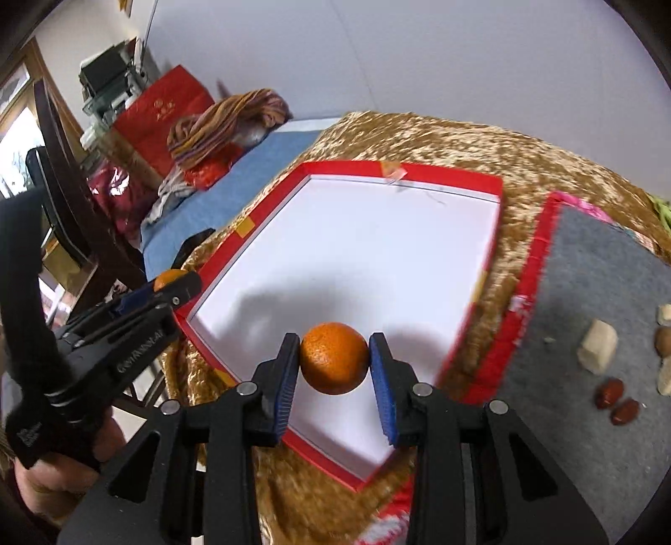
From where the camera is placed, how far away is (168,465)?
0.042 metres

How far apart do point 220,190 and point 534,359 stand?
568 millimetres

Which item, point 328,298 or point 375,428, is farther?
point 328,298

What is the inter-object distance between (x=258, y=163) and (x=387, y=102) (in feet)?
0.934

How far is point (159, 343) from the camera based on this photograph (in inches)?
4.01

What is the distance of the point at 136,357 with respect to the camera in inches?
3.46

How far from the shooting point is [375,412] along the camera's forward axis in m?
0.146

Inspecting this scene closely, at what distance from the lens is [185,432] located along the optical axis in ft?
0.196

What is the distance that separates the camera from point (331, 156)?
14.41 inches

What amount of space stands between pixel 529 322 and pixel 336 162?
27.1 centimetres

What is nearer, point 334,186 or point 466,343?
point 466,343

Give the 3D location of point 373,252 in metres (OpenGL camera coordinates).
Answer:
(0.035, 0.022, -0.226)

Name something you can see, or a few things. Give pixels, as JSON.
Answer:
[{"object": "grey felt mat", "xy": [595, 294]}]

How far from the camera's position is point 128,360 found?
0.274 feet

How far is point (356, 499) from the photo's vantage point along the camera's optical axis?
0.368 ft

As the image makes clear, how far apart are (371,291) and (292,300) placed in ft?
0.231

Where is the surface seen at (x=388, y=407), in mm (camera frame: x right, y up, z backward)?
(18, -41, -74)

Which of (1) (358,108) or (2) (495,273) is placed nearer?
(2) (495,273)
